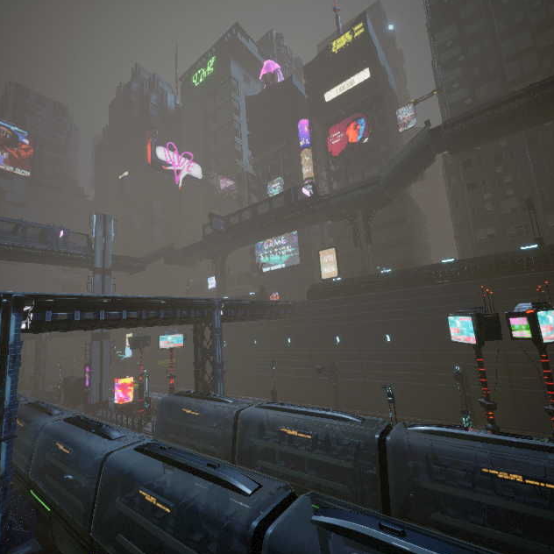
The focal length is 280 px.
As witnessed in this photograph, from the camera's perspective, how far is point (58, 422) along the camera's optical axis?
656 inches

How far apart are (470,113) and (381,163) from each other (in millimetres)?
13706

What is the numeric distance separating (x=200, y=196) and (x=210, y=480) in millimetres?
73096

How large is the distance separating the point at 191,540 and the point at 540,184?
40.9 metres

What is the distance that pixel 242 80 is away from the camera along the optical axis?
73.8 meters

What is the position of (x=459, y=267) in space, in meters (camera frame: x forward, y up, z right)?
(25.39, 0.84, 16.52)

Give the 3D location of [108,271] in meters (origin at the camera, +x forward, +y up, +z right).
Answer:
(40.14, 0.82, -24.18)

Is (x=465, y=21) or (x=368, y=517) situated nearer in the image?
(x=368, y=517)

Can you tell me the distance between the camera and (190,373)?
152 feet

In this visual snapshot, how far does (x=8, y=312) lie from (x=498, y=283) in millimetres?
34460

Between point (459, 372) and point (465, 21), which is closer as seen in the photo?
point (459, 372)

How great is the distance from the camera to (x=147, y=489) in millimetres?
9242

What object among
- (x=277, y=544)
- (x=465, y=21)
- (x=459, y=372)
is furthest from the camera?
(x=465, y=21)

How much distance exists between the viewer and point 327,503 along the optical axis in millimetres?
12137

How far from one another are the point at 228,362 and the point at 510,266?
1369 inches

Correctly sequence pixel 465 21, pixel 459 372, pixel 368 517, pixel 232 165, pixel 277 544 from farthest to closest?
pixel 232 165 > pixel 465 21 > pixel 459 372 > pixel 277 544 > pixel 368 517

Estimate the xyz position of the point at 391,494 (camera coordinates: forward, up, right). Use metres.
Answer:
(10.68, -8.31, 4.36)

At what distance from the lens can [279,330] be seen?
36168 millimetres

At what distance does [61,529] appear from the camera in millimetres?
12445

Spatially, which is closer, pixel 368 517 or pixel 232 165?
pixel 368 517

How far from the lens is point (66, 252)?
37429 mm

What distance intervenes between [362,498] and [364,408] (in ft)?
60.8

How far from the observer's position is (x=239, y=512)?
53.5ft
